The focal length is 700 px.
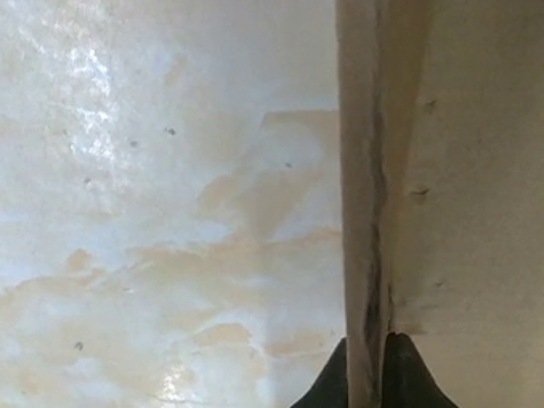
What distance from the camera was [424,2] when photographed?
4.59 inches

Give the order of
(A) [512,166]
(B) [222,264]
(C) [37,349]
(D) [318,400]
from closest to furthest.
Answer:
(D) [318,400]
(A) [512,166]
(B) [222,264]
(C) [37,349]

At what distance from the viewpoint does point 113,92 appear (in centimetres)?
13.8

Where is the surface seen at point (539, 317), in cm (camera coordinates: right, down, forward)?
(5.9, 2.5, 14.6)

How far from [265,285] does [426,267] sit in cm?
3.6

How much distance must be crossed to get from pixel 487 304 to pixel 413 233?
0.99 inches

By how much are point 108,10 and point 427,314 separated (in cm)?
8.8

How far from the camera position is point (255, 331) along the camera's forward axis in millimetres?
164

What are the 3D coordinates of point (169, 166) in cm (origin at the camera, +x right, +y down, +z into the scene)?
(-2.0, -0.7, 14.4)

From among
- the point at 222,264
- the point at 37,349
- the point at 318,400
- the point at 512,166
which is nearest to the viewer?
the point at 318,400

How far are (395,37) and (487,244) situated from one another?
4.7cm

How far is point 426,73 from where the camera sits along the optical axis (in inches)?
4.83

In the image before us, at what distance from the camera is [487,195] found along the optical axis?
0.133 meters

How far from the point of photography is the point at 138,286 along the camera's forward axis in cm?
16.2

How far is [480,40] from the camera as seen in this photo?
119 millimetres

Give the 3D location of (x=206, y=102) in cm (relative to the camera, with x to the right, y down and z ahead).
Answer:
(-1.2, -1.9, 13.6)

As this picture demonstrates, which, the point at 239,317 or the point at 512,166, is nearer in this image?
the point at 512,166

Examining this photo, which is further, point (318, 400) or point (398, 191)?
point (398, 191)

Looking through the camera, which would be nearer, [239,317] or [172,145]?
[172,145]

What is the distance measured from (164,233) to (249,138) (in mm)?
30

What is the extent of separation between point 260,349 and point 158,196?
0.148 feet

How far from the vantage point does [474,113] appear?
0.411ft

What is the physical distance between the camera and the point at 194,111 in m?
0.137
